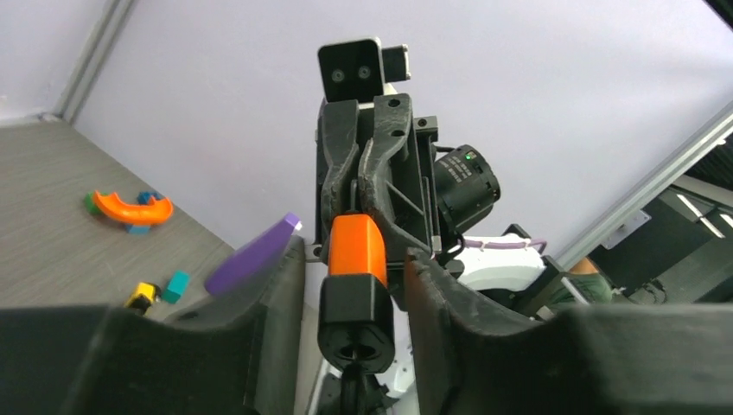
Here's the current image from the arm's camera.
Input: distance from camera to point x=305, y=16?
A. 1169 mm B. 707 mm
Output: B. 707 mm
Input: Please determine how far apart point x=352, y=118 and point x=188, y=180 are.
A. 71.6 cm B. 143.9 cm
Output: A. 71.6 cm
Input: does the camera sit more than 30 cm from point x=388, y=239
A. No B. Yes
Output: A. No
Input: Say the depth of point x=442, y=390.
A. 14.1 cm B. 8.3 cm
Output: B. 8.3 cm
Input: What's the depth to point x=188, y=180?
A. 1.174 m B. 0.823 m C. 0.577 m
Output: B. 0.823 m
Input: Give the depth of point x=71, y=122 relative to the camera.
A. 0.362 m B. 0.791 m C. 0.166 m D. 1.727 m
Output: B. 0.791 m
